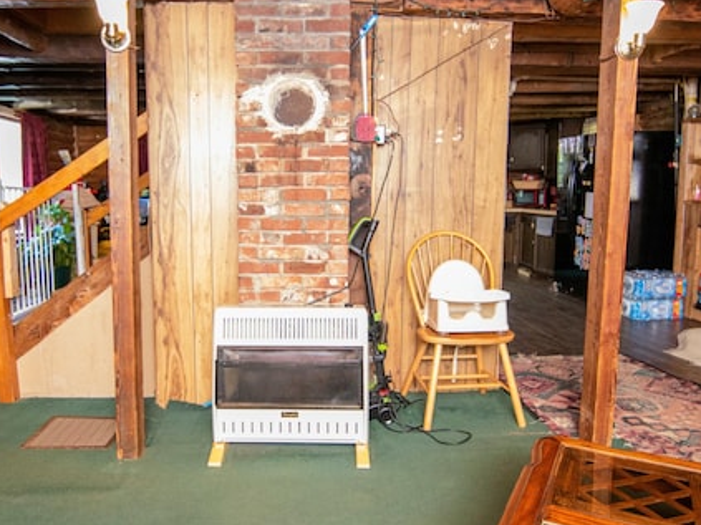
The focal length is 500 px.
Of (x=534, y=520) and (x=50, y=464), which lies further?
(x=50, y=464)

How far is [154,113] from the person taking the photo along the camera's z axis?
2652 mm

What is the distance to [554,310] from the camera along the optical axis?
5.29 m

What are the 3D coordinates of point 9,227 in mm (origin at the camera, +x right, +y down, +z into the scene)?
(-1946, -199, 2735)

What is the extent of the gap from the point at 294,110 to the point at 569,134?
5.93 meters

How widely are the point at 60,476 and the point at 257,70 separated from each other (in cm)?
205

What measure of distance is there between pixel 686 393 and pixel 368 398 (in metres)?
2.08

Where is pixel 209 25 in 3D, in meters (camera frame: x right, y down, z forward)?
(-0.77, -1.29, 2.61)

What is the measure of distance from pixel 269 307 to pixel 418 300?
0.89 meters

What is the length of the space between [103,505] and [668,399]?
305 cm

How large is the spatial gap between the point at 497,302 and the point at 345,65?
143cm

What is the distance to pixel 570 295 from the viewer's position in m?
5.99

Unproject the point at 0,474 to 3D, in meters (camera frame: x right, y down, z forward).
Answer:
(-1.51, 0.91, 2.14)

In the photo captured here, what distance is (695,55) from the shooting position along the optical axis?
4.35m

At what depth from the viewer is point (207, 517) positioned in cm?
193

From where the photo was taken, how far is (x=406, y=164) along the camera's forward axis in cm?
293

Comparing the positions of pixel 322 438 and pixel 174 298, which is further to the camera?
pixel 174 298

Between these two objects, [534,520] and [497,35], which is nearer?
[534,520]

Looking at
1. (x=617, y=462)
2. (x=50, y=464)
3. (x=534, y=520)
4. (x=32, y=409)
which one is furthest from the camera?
(x=32, y=409)

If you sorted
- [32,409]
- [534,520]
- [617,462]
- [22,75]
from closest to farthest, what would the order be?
[534,520] < [617,462] < [32,409] < [22,75]

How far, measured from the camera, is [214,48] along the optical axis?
2.62 m

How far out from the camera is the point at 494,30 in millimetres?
2879

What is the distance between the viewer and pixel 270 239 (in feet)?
8.27
